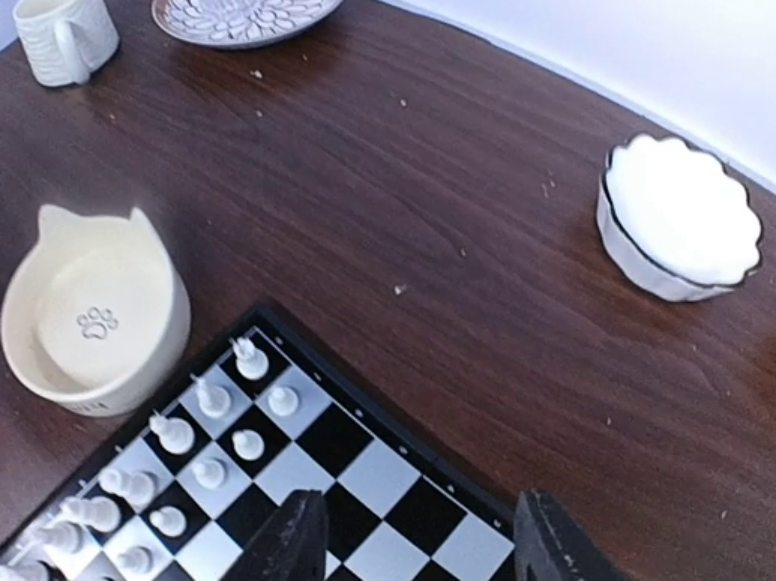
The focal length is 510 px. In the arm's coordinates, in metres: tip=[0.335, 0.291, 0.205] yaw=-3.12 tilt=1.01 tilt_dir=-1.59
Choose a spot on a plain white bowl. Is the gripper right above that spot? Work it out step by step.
Plain white bowl: at (96, 316)
Where the gripper would land: (399, 538)
Offset right in the image ≈ -0.199 m
Offset up in the image ≈ 0.119 m
Image right, in the arm's axes = (cos(yaw), sin(yaw)) = (cos(-3.12), sin(-3.12)) = (-1.000, -0.022)
Image up, in the arm's axes = (-sin(yaw), cos(yaw)) = (0.022, -1.000)
Move = offset right · image right + offset up · image up = -0.199 · (-1.000, -0.022) + 0.119 · (0.022, -1.000) = (0.202, -0.115) m
New position = tip + move = (0.335, 0.291) + (0.202, -0.115) = (0.537, 0.176) m
Length of the move = √(0.202² + (-0.115)²) = 0.232 m
Lined up (within 0.02 m)? 0.232 ≥ 0.02, so no
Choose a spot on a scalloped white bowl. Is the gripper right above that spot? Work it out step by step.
Scalloped white bowl: at (680, 230)
Where the gripper would land: (399, 538)
Offset right in the image ≈ 0.223 m
Offset up in the image ≈ 0.209 m
Image right, in the arm's axes = (cos(yaw), sin(yaw)) = (cos(-3.12), sin(-3.12)) = (-1.000, -0.022)
Image up, in the arm's axes = (-sin(yaw), cos(yaw)) = (0.022, -1.000)
Move = offset right · image right + offset up · image up = 0.223 · (-1.000, -0.022) + 0.209 · (0.022, -1.000) = (-0.218, -0.214) m
New position = tip + move = (0.335, 0.291) + (-0.218, -0.214) = (0.117, 0.077) m
Length of the move = √((-0.218)² + (-0.214)²) = 0.305 m
Lined up (within 0.02 m)? 0.305 ≥ 0.02, so no
